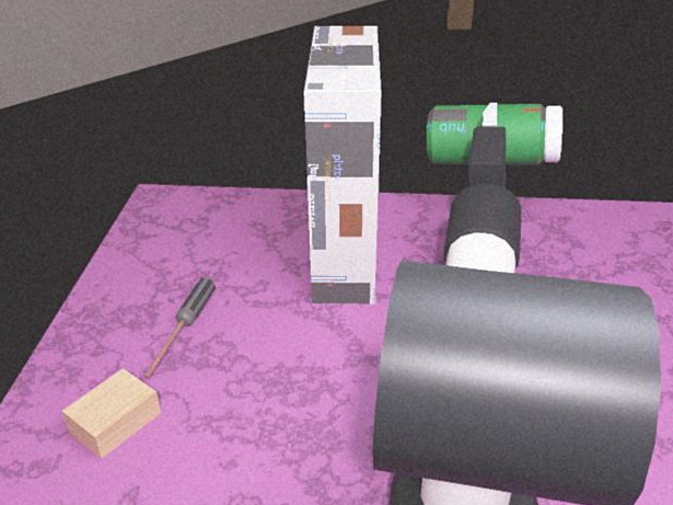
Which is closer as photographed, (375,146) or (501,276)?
(501,276)

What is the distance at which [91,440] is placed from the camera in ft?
1.72

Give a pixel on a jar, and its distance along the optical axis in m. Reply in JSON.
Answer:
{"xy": [521, 124], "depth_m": 0.698}

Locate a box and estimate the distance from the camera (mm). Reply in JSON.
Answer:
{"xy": [343, 162], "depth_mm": 588}

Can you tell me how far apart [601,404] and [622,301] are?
0.04 m

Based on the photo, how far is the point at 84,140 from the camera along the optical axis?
2.58 metres

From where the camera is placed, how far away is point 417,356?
211 mm

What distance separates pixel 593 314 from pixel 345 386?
1.283ft

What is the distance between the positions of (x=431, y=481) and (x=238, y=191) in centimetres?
50.0

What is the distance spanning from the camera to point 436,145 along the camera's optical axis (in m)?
0.72

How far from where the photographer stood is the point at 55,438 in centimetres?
54.4

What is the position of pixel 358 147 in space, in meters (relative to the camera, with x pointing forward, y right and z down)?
(0.579, 0.018, -0.085)

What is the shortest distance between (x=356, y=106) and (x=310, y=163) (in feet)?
0.21

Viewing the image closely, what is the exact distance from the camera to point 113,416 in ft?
1.74

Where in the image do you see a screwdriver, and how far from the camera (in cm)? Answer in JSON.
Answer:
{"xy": [187, 313], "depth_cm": 63.9}

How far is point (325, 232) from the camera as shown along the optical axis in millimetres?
628

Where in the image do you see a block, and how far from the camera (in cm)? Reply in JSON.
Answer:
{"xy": [112, 412], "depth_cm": 53.4}

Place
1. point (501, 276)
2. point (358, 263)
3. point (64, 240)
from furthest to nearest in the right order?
point (64, 240) > point (358, 263) > point (501, 276)

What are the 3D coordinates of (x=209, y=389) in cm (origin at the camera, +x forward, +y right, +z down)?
(58.5, -10.5, 11.3)

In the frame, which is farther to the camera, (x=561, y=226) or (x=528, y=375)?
(x=561, y=226)

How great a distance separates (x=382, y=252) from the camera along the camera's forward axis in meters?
0.74
